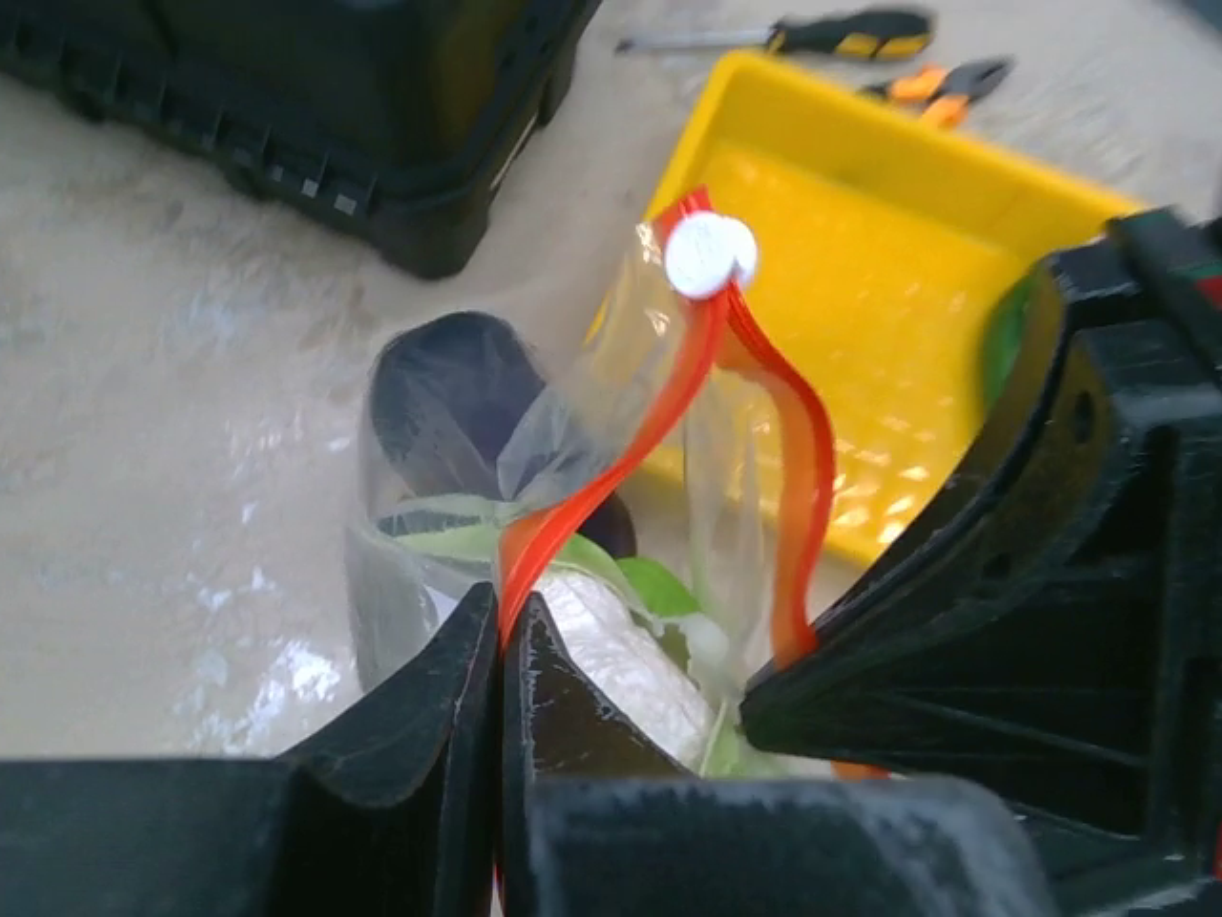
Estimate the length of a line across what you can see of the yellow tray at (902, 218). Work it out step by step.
Physical size ~ 22.0 cm
Opposite edges: (674, 154), (978, 373)
Apparent size = sqrt((978 - 674)**2 + (373 - 154)**2) = 375 px
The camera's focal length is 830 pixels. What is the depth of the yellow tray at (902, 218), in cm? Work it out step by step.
Distance from the camera = focal length * physical size / apparent size = 830 * 22.0 / 375 = 48.7 cm
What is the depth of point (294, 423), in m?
0.461
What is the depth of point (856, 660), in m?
0.169
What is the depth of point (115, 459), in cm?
45.2
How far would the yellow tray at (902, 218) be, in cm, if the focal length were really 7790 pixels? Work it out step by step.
Distance from the camera = focal length * physical size / apparent size = 7790 * 22.0 / 375 = 457.0 cm
